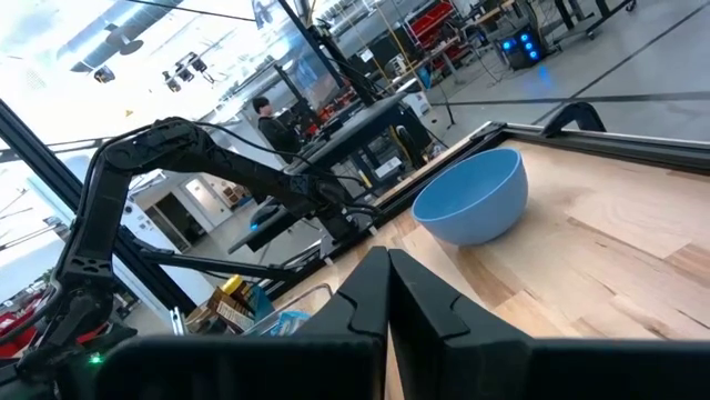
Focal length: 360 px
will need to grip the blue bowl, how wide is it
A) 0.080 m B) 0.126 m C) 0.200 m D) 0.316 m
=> B)
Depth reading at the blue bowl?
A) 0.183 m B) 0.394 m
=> B)
